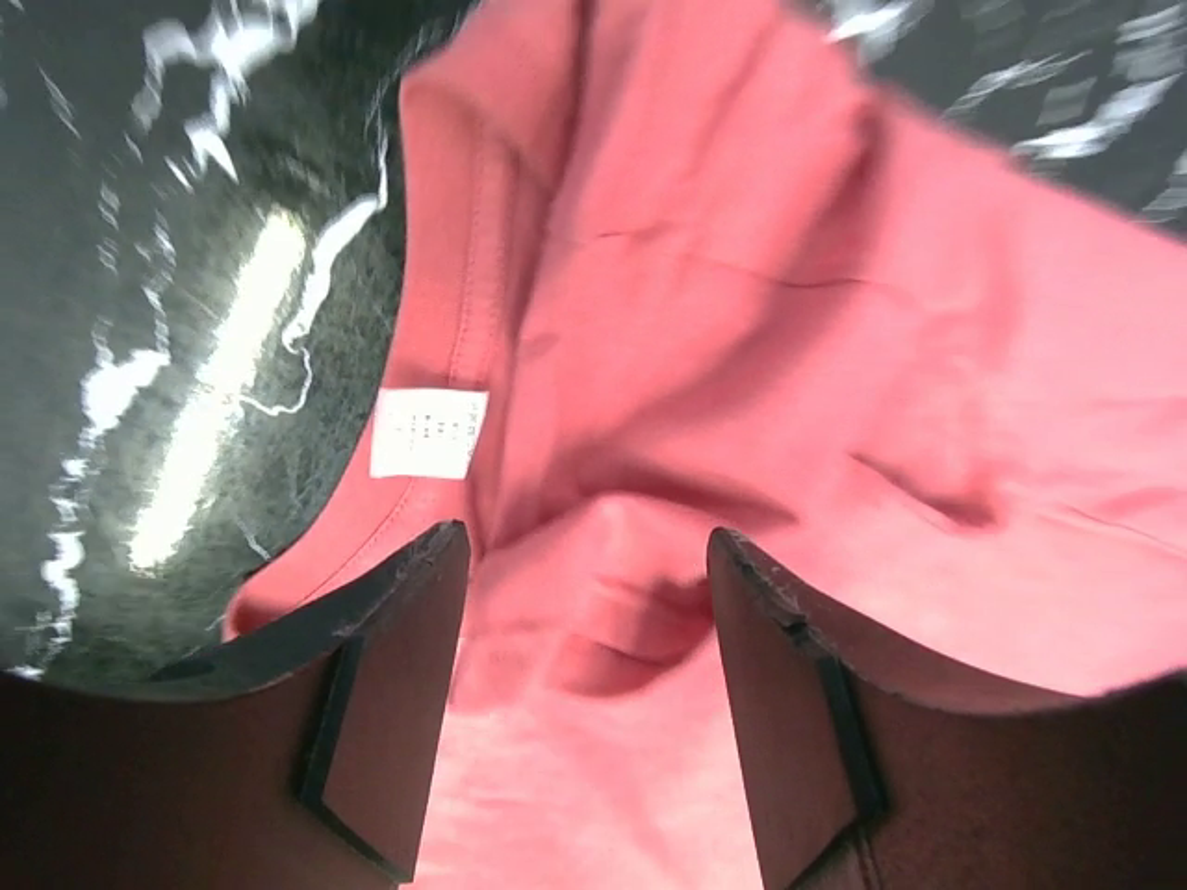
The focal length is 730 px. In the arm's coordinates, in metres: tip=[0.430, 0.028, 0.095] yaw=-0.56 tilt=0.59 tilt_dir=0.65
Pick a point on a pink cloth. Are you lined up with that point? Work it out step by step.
Pink cloth: pixel (752, 301)
Where the gripper would land: (532, 436)
Gap right in the picture ≈ 0.064 m
Gap up in the picture ≈ 0.040 m
Picture right, in the arm's axes = (cos(yaw), sin(yaw)) = (cos(-0.56), sin(-0.56)) = (0.847, -0.531)
Picture up, in the arm's axes = (-sin(yaw), cos(yaw)) = (0.531, 0.847)
Move = gap right × picture right + gap up × picture up = 0.064 × (0.847, -0.531) + 0.040 × (0.531, 0.847) = (0.075, 0.000) m
Goal = tip + move = (0.430, 0.028) + (0.075, 0.000) = (0.505, 0.028) m
Distance to move = √(0.075² + 0.000²) = 0.075 m
Lined up (within 0.02 m)? 0.075 ≥ 0.02, so no
